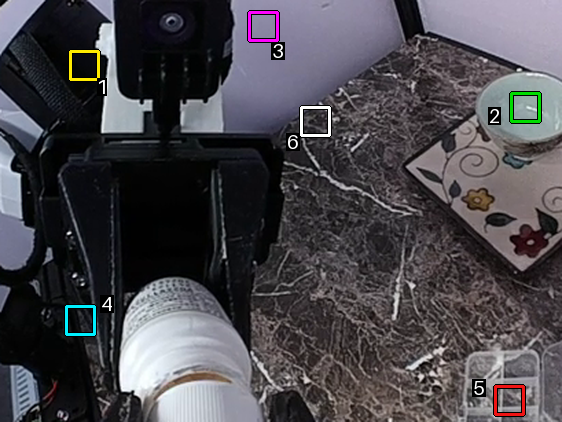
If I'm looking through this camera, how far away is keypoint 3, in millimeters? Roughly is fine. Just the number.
677

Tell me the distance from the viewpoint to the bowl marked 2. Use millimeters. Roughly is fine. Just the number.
494

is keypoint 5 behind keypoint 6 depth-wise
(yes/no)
No

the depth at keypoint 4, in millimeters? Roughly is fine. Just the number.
578

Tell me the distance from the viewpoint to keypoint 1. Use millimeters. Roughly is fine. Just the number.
213

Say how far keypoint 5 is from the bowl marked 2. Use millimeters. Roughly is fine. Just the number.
323

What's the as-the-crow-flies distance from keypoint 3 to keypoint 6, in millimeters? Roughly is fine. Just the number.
165

